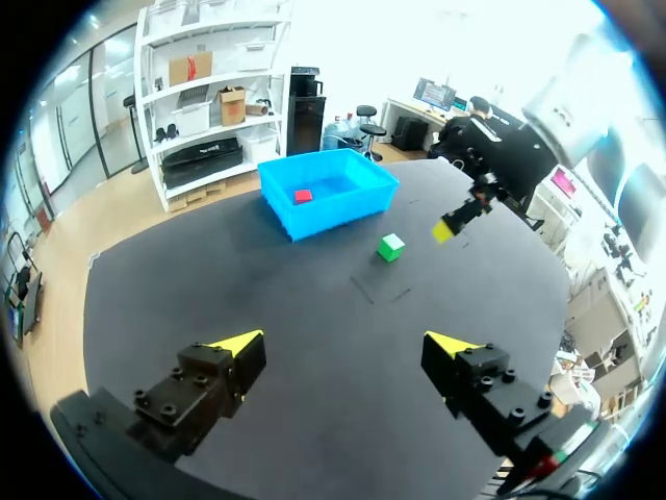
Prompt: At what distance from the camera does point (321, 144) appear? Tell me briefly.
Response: The camera is 203 centimetres from point (321, 144).

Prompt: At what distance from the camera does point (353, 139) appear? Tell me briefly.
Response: The camera is 203 centimetres from point (353, 139).

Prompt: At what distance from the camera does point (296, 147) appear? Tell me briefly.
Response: The camera is 187 centimetres from point (296, 147).

